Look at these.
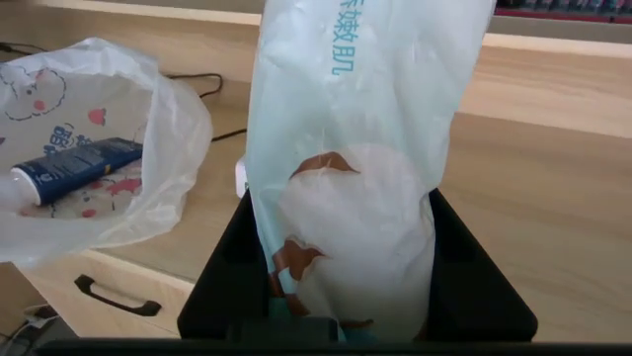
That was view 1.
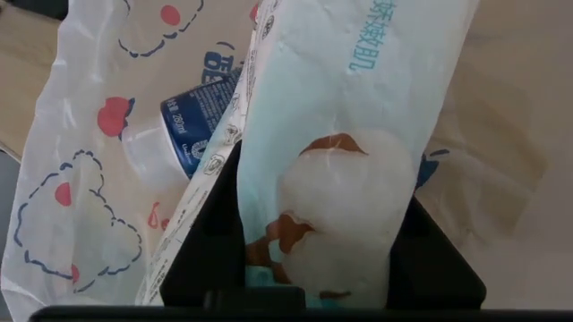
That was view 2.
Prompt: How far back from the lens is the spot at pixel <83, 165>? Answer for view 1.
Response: 45.2 cm.

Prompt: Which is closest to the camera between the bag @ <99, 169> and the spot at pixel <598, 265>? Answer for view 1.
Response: The nearer one is the spot at pixel <598, 265>.

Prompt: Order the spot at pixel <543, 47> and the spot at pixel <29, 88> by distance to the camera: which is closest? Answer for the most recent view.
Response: Going with the spot at pixel <543, 47>.

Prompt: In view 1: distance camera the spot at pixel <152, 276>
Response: Looks like 36.8 cm.

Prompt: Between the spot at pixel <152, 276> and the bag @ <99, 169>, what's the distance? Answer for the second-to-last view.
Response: It comes to 20.0 cm.

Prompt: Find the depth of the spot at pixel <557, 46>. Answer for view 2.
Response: About 20.1 cm from the camera.

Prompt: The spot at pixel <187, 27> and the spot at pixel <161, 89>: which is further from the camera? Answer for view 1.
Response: The spot at pixel <187, 27> is the farther one.

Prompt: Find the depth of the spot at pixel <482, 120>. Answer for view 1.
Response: It's about 64.5 cm away.

